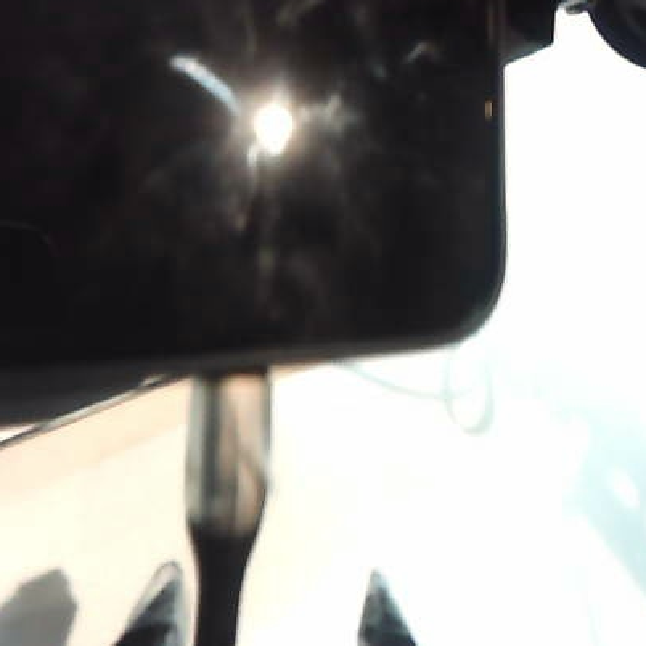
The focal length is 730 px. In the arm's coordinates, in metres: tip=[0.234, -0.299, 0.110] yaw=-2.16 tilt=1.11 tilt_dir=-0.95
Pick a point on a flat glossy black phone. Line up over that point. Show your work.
Flat glossy black phone: pixel (172, 132)
Spot straight below the gripper: (73, 635)
Error right in the image ≈ -0.032 m (as if seen from straight overhead; perspective puts the point's pixel right of the landing spot)
Error up in the image ≈ 0.041 m
Image right, in the arm's axes = (cos(yaw), sin(yaw)) = (cos(-2.16), sin(-2.16)) = (-0.556, -0.831)
Image up, in the arm's axes = (-sin(yaw), cos(yaw)) = (0.831, -0.556)
Move = error right × image right + error up × image up = -0.032 × (-0.556, -0.831) + 0.041 × (0.831, -0.556) = (0.052, 0.004) m
Goal = tip + move = (0.234, -0.299) + (0.052, 0.004) = (0.286, -0.295) m
Distance to move = √(0.052² + 0.004²) = 0.052 m
Already lined up (within 0.02 m)? 0.052 ≥ 0.02, so no
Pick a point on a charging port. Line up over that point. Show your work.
Charging port: pixel (228, 362)
Spot straight below the gripper: (73, 635)
Error right in the image ≈ -0.019 m (as if seen from straight overhead; perspective puts the point's pixel right of the landing spot)
Error up in the image ≈ 0.022 m
Image right, in the arm's axes = (cos(yaw), sin(yaw)) = (cos(-2.16), sin(-2.16)) = (-0.556, -0.831)
Image up, in the arm's axes = (-sin(yaw), cos(yaw)) = (0.831, -0.556)
Move = error right × image right + error up × image up = -0.019 × (-0.556, -0.831) + 0.022 × (0.831, -0.556) = (0.029, 0.004) m
Goal = tip + move = (0.234, -0.299) + (0.029, 0.004) = (0.263, -0.295) m
Distance to move = √(0.029² + 0.004²) = 0.029 m
Already lined up (within 0.02 m)? 0.029 ≥ 0.02, so no
